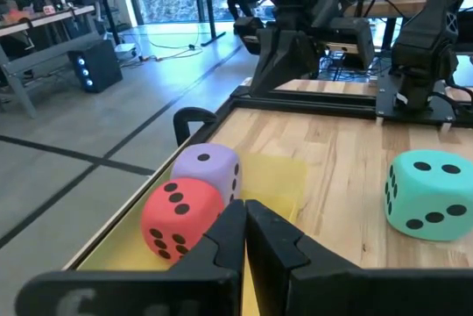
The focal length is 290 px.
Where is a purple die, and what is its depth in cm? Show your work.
Pixel: (208, 161)
Opposite edges: (181, 153), (241, 184)
Apparent span = sqrt((241 - 181)^2 + (184 - 153)^2) = 68 px
Actual span: about 9.4 cm
Distance from the camera = focal length * actual span / apparent span = 290 * 9.4 / 68 = 40.1 cm
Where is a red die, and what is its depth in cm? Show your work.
Pixel: (185, 206)
Opposite edges: (150, 247), (204, 181)
Apparent span = sqrt((204 - 150)^2 + (247 - 181)^2) = 85 px
Actual span: about 9.9 cm
Distance from the camera = focal length * actual span / apparent span = 290 * 9.9 / 85 = 33.8 cm
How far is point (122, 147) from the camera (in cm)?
230.4
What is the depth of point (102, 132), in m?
2.565
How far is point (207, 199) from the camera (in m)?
0.319
